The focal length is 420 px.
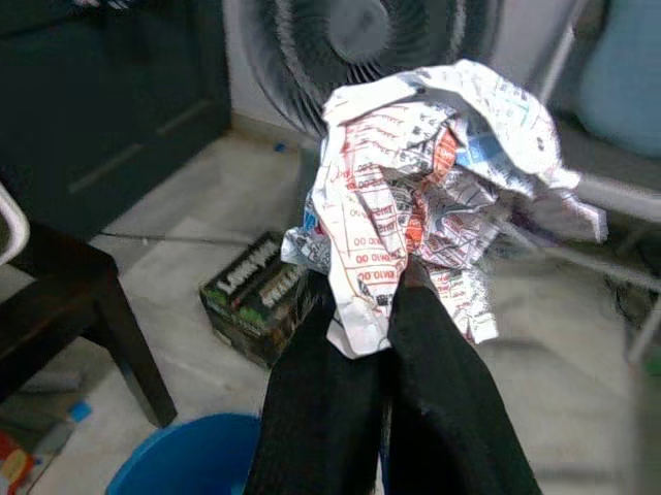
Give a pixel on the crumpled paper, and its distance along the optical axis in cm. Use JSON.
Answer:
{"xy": [422, 196], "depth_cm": 9.3}

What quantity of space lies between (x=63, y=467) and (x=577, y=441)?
3.104ft

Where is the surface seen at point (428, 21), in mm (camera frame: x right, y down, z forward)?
(96, -219, 409)

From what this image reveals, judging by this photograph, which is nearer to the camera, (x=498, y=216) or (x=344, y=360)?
(x=344, y=360)

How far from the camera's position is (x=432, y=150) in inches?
3.27

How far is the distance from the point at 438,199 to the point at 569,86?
3.525 feet

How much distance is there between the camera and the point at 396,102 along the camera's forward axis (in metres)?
0.084

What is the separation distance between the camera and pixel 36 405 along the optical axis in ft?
2.617

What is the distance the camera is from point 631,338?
0.978m

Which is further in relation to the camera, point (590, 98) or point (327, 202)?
point (590, 98)

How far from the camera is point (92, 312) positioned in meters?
0.510

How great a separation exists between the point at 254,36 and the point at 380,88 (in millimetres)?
418

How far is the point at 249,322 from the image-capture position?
0.782 meters

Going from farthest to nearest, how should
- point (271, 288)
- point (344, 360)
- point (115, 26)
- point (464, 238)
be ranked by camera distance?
point (115, 26) → point (271, 288) → point (464, 238) → point (344, 360)

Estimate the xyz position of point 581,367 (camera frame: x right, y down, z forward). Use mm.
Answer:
(551, 269, 917)

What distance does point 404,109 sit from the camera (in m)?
0.084

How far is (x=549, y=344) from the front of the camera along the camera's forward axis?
952mm

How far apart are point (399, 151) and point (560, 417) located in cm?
95.4
